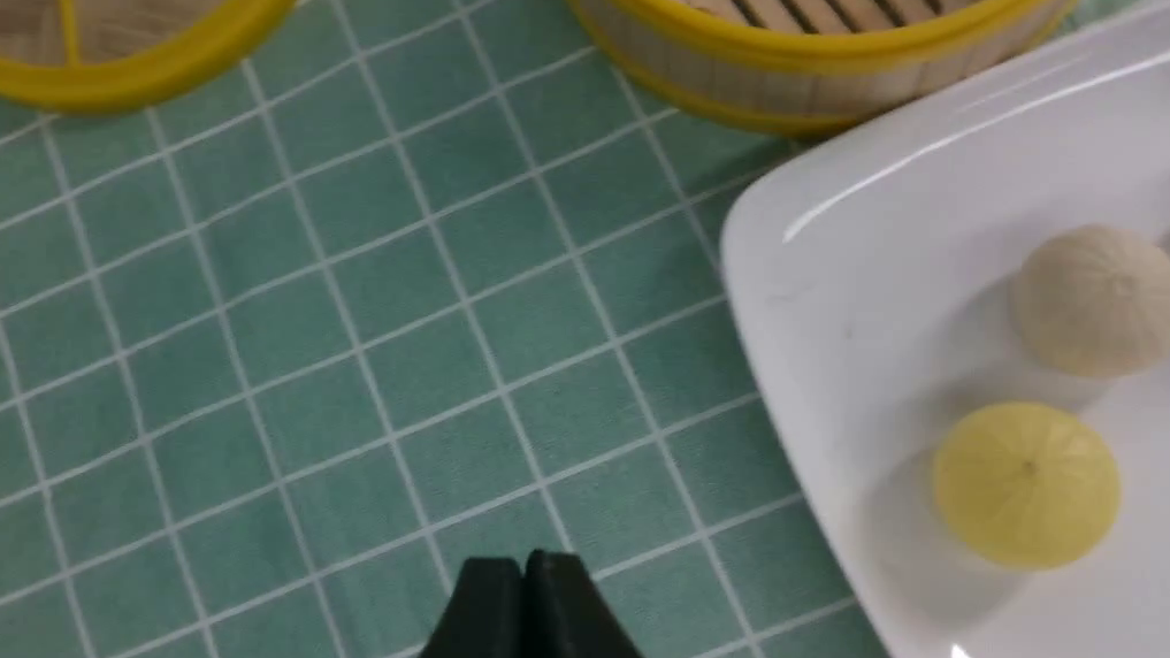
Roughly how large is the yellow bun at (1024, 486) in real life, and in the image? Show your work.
Physical size ≈ 5.3 cm
Endpoints: (975, 552), (1076, 418)
Size in the image = √((1076 − 975)² + (552 − 418)²) = 168 px
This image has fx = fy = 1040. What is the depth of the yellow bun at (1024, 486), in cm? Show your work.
Distance = focal length × physical size ÷ size in the image = 1040 × 5.3 ÷ 168 = 32.8 cm
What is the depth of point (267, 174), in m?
0.447
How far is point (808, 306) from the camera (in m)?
0.383
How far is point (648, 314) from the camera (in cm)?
40.5
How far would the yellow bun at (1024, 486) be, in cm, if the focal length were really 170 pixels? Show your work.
Distance = focal length × physical size ÷ size in the image = 170 × 5.3 ÷ 168 = 5.4 cm
